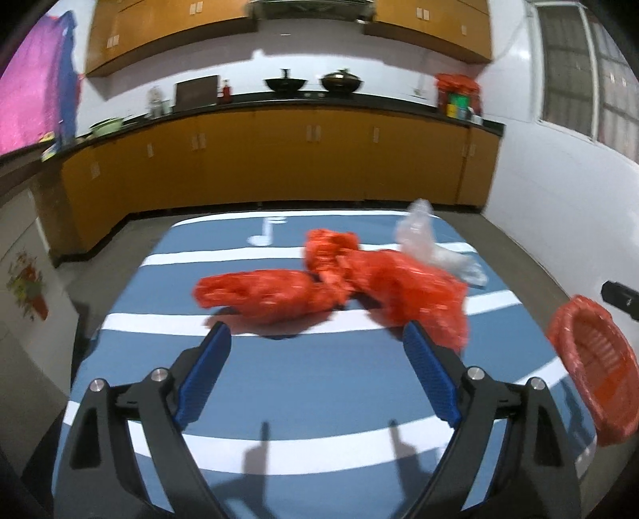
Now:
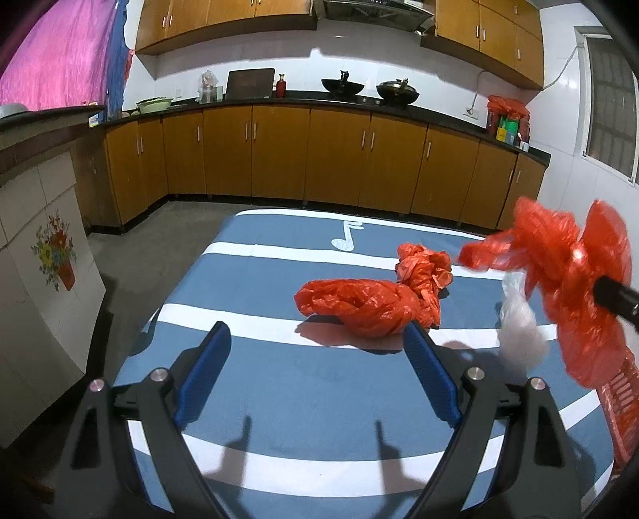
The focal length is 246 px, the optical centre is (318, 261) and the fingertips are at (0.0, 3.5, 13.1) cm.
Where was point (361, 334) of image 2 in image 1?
[255, 321]
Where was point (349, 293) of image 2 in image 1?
[235, 284]
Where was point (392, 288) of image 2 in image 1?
[282, 274]
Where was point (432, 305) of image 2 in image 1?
[332, 286]
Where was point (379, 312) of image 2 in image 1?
[261, 299]
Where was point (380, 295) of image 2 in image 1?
[262, 283]
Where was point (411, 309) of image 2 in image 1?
[298, 292]
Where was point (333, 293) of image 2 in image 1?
[222, 286]
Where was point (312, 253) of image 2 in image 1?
[229, 252]
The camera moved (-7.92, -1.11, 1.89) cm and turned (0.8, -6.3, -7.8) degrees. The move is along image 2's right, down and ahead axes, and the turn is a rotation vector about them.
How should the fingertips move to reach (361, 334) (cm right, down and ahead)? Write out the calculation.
Same point in image 1: (255, 321)
Lens distortion: small
With the camera's turn undone = (255, 321) rotated by (-0.8, 6.3, 7.8) degrees = (275, 316)
Disparity in x = 275 − 361 = -86 px
Pixels from centre = 275 − 318 = -43 px
Depth = (focal length × move right − pixels from centre × move ahead) ÷ disparity = (246 × (-7.92) − (-43) × 1.89) ÷ (-86) = (-1948.32 − (-81.27)) ÷ (-86) = -1867.05 ÷ (-86) = 21.7 cm
Right of the camera ≈ 3.9 cm
Down from the camera ≈ 6.7 cm
From the fingertips = (right, down, depth) − fingertips = (3.9, 6.7, 21.7) − (0.0, 3.5, 13.1) = (3.9, 3.2, 8.6) cm
Between the fingers? no
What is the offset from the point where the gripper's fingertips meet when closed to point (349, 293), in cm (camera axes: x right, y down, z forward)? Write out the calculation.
Same point in image 1: (235, 284)
Lens distortion: small
With the camera's turn undone = (235, 284) rotated by (-0.8, 6.3, 7.8) degrees = (262, 277)
Disparity in x = 262 − 349 = -87 px
Pixels from centre = 262 − 318 = -56 px
Depth = (focal length × move right − pixels from centre × move ahead) ÷ disparity = (246 × (-7.92) − (-56) × 1.89) ÷ (-87) = (-1948.32 − (-105.84)) ÷ (-87) = -1842.48 ÷ (-87) = 21.2 cm
Right of the camera = (x − centre x) × depth ÷ focal length = (349 − 318) × 21.2 ÷ 246 = 2.7 cm
Down from the camera = (y − centre y) × depth ÷ focal length = (293 − 261) × 21.2 ÷ 246 = 2.8 cm
From the fingertips = (right, down, depth) − fingertips = (2.7, 2.8, 21.2) − (0.0, 3.5, 13.1) = (2.7, -0.7, 8.1) cm
Between the fingers? no
